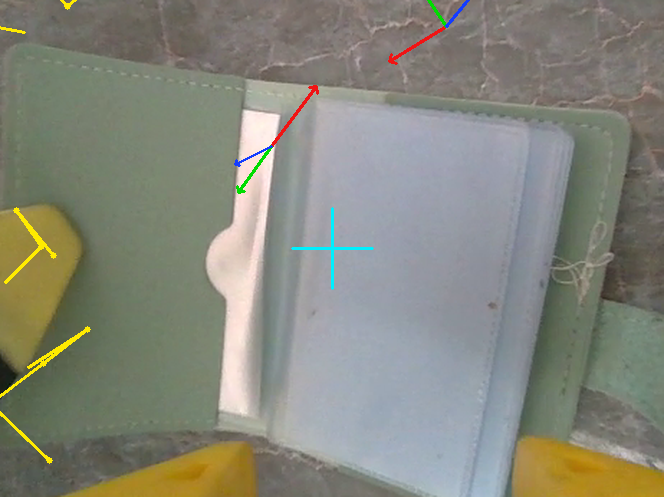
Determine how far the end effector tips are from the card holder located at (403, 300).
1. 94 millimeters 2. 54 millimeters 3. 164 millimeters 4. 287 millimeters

2

